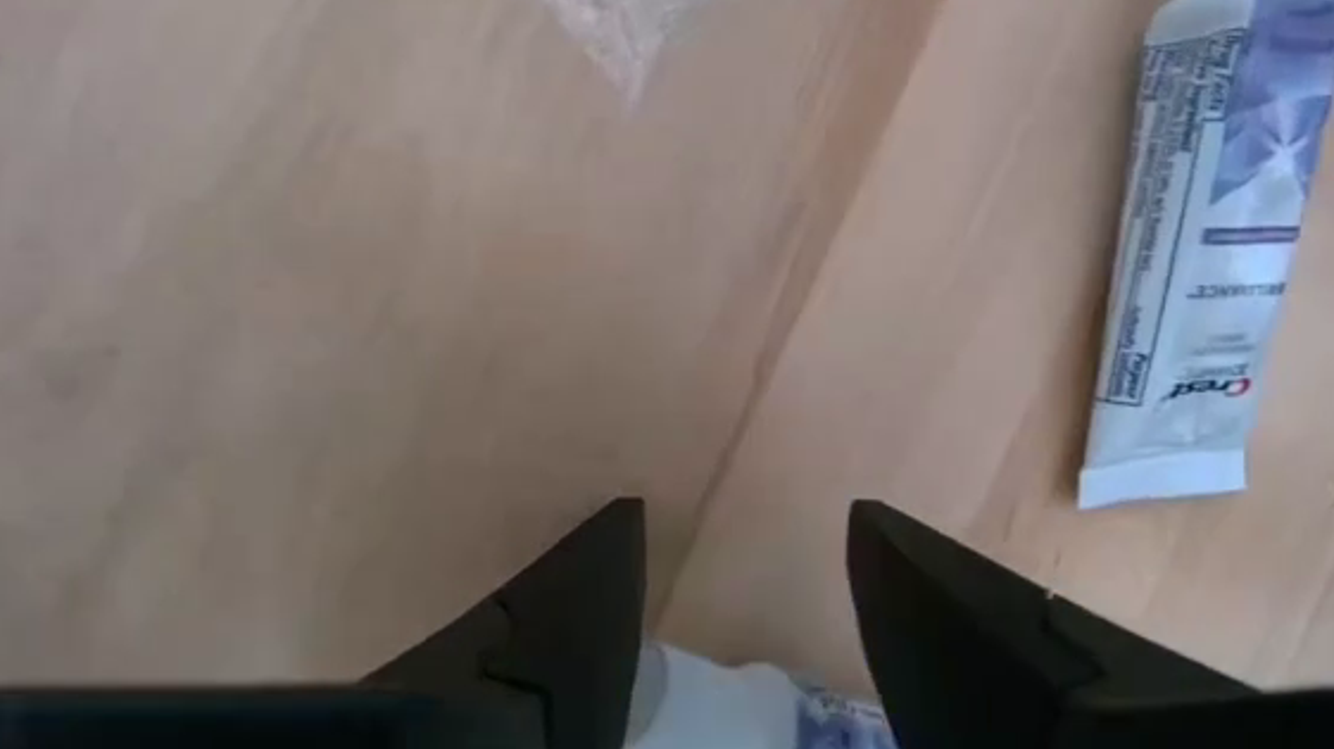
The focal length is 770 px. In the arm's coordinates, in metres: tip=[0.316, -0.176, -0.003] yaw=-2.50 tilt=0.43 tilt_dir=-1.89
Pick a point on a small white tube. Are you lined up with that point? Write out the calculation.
Small white tube: pixel (733, 733)
Spot straight below the gripper: (743, 537)
Gap right in the picture ≈ -0.008 m
Gap up in the picture ≈ -0.022 m
Picture right, in the arm's axes = (cos(yaw), sin(yaw)) = (cos(-2.50), sin(-2.50)) = (-0.801, -0.598)
Picture up, in the arm's axes = (-sin(yaw), cos(yaw)) = (0.598, -0.801)
Move = gap right × picture right + gap up × picture up = -0.008 × (-0.801, -0.598) + (-0.022) × (0.598, -0.801) = (-0.007, 0.022) m
Goal = tip + move = (0.316, -0.176) + (-0.007, 0.022) = (0.309, -0.154) m
Distance to move = √((-0.007)² + 0.022²) = 0.023 m
Lined up (within 0.02 m)? 0.023 ≥ 0.02, so no
